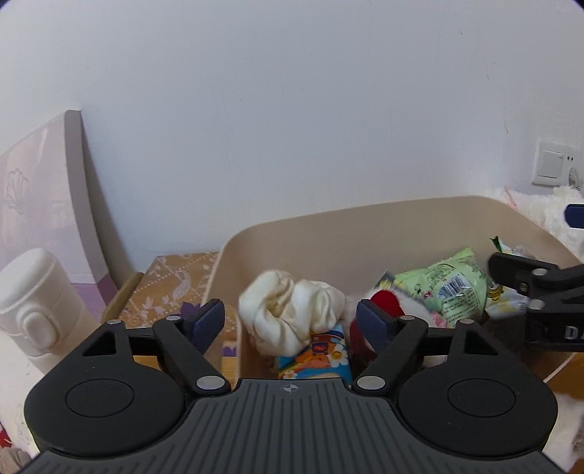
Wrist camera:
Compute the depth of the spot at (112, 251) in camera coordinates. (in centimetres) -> 46.0
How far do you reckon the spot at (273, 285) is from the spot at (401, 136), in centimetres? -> 28.7
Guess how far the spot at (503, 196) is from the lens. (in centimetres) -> 28.9
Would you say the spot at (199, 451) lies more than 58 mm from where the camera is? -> no
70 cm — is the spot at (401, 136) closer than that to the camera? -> yes
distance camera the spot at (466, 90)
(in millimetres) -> 286
